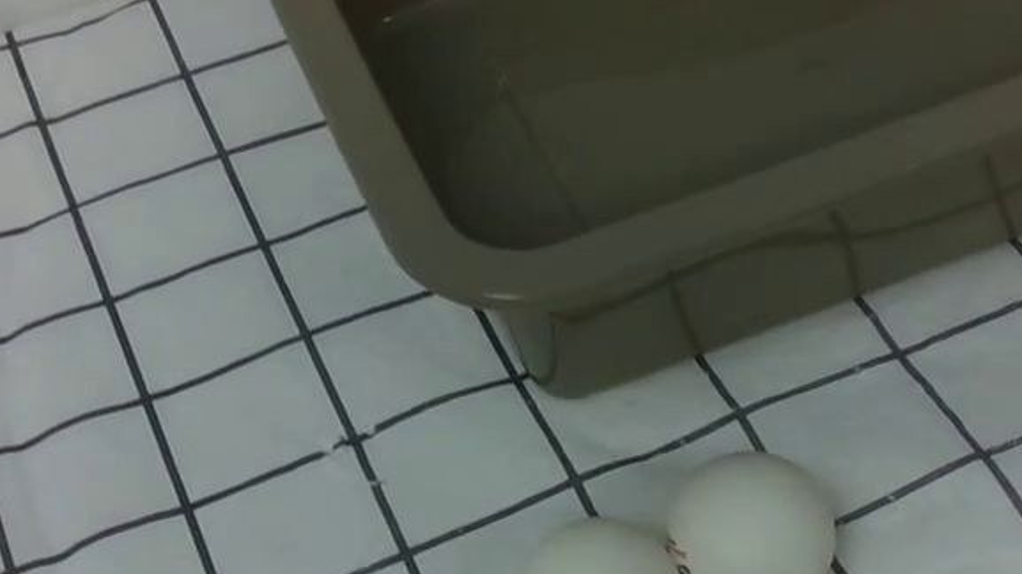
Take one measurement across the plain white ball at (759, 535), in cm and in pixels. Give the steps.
True size ≈ 3.9 cm
Endpoints: (668, 535), (836, 535)
Apparent size = 836 − 668 = 168 px
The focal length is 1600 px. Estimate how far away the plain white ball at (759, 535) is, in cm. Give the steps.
Depth = focal length × true size / apparent size = 1600 × 3.9 / 168 = 37.1 cm
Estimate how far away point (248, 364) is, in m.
0.447
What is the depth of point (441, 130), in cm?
49.1
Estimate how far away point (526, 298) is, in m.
0.339
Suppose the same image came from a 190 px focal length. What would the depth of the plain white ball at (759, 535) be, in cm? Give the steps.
Depth = focal length × true size / apparent size = 190 × 3.9 / 168 = 4.4 cm
